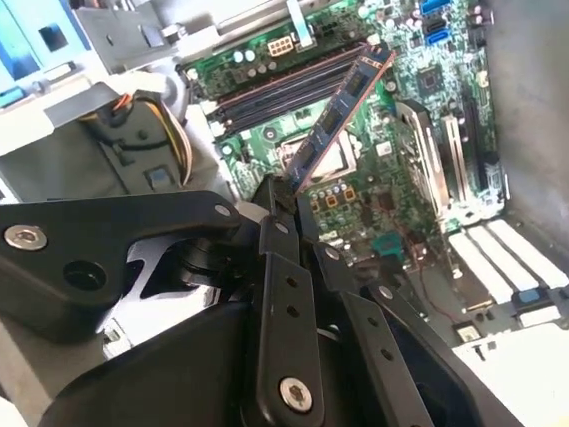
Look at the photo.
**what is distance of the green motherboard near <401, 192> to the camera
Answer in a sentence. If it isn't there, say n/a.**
The green motherboard near <401, 192> appears at a camera distance of 15.6 inches.

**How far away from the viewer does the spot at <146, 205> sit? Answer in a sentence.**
The estimated depth of the spot at <146, 205> from the camera is 3.7 inches.

